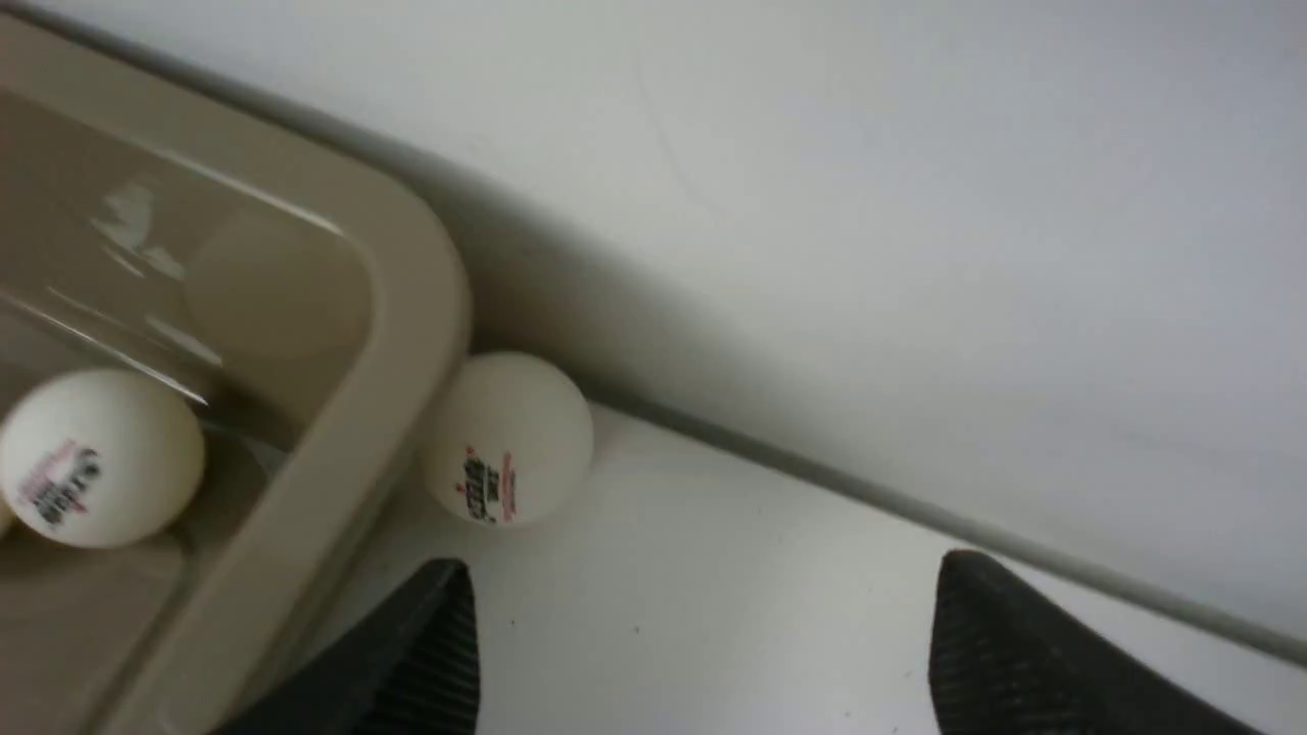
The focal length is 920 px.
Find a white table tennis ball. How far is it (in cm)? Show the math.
Pixel: (102, 440)
Edges: (102, 370), (102, 547)
Span in pixels = 547 − 370 = 177 px
Actual span ≈ 3.7 cm
Depth = focal length × actual span ÷ span in pixels = 920 × 3.7 ÷ 177 = 19.2 cm
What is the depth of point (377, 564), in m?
0.219
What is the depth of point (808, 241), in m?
0.152
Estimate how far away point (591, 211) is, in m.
0.169
